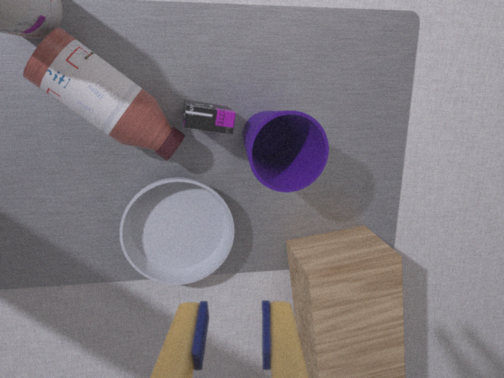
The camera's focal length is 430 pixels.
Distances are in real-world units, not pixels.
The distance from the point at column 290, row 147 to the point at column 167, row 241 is 6.2 inches.
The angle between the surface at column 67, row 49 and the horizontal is 42 degrees.
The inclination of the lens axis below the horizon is 71 degrees.
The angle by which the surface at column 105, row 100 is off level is 4 degrees.
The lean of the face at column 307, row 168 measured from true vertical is 6 degrees.
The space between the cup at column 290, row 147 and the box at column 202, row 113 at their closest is 0.5 inches.
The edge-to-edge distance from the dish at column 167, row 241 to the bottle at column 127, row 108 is 0.7 inches.
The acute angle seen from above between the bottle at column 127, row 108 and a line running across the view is 38 degrees.
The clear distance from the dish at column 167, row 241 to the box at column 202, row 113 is 2.1 inches.
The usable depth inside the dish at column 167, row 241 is 0.8 inches.
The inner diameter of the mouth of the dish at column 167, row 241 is 4.2 inches.
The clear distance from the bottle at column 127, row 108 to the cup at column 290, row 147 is 2.1 inches.
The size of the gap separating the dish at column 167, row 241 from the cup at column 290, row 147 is 1.9 inches.
